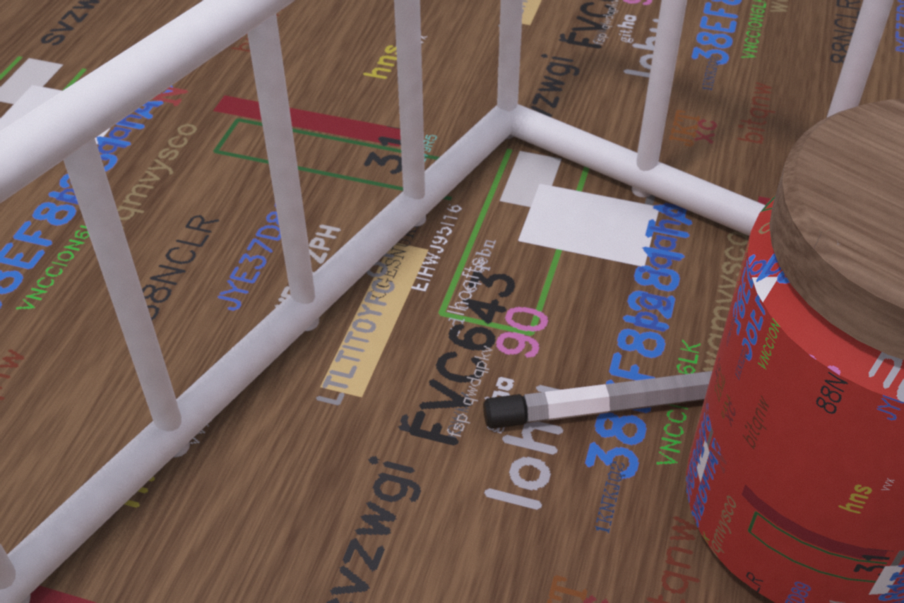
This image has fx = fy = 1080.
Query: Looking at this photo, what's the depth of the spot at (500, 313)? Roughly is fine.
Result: 31 centimetres.
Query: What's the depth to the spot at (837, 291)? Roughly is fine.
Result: 18 centimetres.
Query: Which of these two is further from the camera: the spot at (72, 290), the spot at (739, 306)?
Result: The spot at (72, 290).
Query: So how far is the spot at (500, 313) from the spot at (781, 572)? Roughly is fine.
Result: 11 centimetres.
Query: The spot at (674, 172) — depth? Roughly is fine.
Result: 33 centimetres.
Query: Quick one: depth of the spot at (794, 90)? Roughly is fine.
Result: 38 centimetres.
